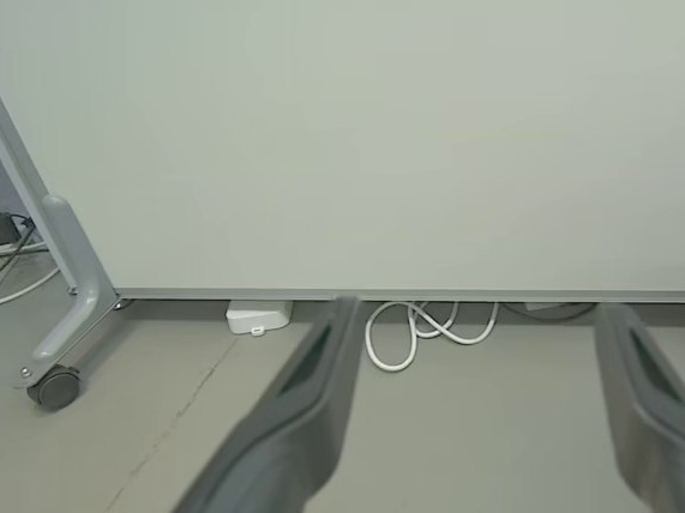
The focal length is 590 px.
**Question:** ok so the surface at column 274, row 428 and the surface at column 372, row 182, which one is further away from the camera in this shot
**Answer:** surface at column 372, row 182

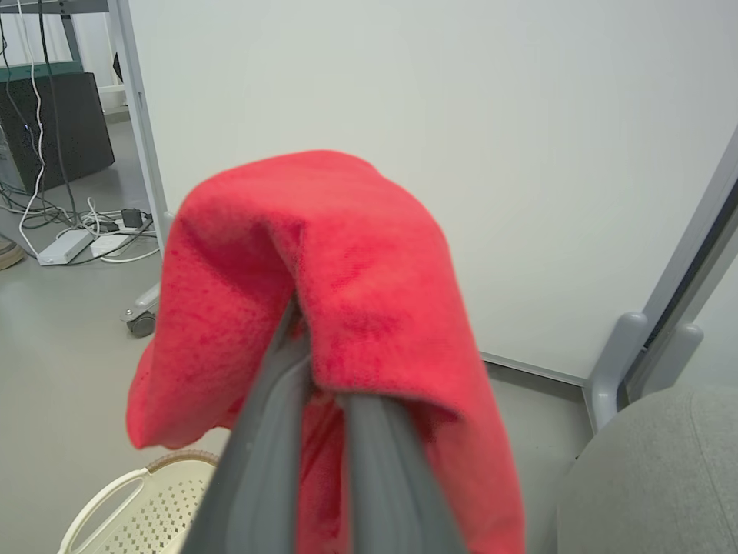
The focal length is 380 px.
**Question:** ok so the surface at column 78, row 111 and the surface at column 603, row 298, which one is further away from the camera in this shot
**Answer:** surface at column 78, row 111

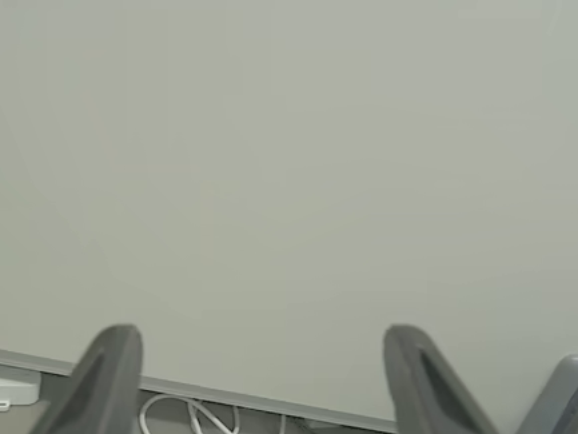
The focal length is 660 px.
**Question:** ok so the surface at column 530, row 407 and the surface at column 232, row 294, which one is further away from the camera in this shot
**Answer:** surface at column 530, row 407

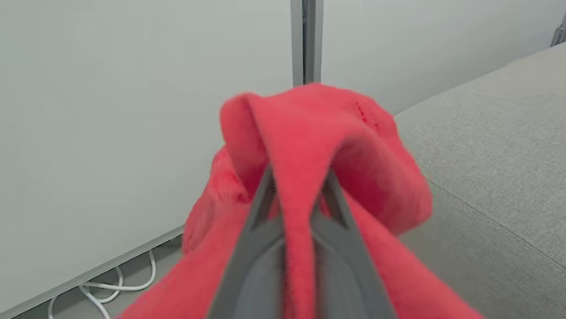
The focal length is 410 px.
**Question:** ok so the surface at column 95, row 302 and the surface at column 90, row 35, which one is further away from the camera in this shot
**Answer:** surface at column 95, row 302

